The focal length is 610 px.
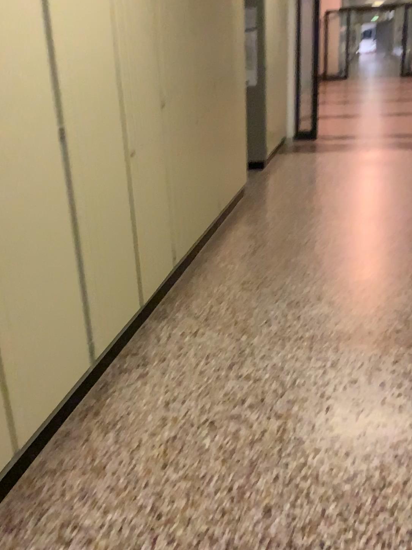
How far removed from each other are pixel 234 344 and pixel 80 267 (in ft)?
3.25

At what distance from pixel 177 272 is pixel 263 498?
227 cm

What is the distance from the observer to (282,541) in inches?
73.2

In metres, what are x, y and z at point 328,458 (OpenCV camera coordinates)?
(0.45, 0.68, 2.24)

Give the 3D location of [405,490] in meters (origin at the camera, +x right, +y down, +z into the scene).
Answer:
(0.68, 0.73, 2.06)

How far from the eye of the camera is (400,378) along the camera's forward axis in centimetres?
274

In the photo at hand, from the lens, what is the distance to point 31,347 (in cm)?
216

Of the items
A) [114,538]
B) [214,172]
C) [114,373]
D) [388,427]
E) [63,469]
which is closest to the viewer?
[114,538]

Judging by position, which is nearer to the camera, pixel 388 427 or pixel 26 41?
pixel 26 41

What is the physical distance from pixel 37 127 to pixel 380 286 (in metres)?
2.41

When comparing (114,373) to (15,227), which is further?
(114,373)

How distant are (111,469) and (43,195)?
1.04 metres

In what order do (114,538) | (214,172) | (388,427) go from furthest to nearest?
(214,172) → (388,427) → (114,538)

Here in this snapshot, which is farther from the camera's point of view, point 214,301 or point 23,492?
point 214,301

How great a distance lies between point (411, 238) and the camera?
461 centimetres

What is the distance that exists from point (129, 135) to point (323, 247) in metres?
2.07

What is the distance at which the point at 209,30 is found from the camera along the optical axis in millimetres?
4362

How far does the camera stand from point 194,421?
2.48 metres

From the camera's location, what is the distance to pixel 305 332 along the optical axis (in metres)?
3.25

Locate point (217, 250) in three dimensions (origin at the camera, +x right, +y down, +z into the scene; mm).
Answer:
(88, -192, 4689)

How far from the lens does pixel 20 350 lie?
82.2 inches

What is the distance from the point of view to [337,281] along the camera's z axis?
12.9 feet

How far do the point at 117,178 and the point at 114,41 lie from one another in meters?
0.61
